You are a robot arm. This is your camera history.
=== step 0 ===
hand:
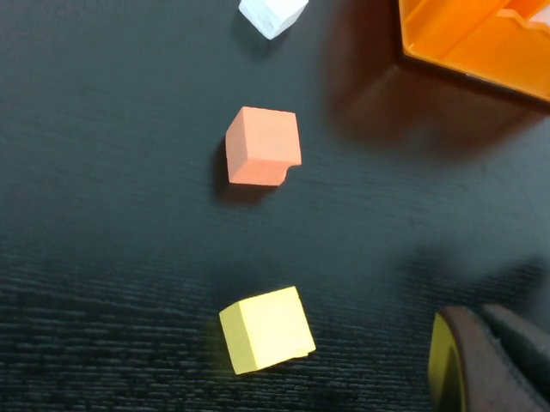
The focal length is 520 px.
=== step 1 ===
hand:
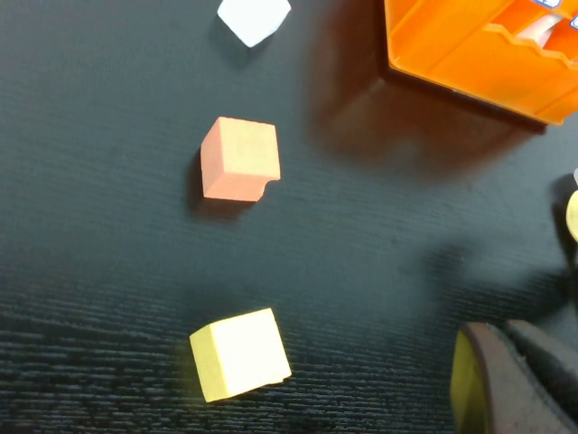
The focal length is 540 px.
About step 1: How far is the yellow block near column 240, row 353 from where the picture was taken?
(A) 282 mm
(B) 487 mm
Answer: A
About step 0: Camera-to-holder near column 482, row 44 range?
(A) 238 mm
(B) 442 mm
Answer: B
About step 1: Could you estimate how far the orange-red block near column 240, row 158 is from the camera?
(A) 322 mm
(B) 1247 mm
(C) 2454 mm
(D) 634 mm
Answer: A
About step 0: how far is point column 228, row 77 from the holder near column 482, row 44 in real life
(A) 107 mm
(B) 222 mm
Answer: B
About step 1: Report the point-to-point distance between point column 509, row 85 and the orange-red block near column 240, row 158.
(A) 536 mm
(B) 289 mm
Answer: B
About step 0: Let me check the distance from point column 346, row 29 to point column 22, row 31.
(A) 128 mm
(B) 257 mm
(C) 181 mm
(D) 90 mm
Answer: B
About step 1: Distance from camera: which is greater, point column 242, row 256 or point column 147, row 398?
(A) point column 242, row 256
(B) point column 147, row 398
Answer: A
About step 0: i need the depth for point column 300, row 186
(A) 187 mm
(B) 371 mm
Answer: B
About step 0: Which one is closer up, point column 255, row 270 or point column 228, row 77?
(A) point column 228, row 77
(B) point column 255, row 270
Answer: B
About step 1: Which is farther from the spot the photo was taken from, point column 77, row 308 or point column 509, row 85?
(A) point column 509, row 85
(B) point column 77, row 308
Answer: A
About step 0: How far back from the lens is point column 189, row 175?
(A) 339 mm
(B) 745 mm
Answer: A
